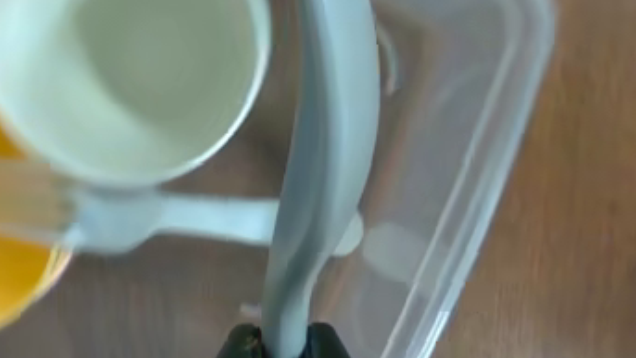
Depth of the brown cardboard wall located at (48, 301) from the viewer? The camera can't see the brown cardboard wall from here.
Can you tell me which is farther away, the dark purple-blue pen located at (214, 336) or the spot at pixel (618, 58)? I can't spot any dark purple-blue pen.
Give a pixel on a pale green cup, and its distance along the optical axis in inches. (119, 28), 7.1 inches
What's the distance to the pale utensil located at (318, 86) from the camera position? Its depth is about 3.4 inches.
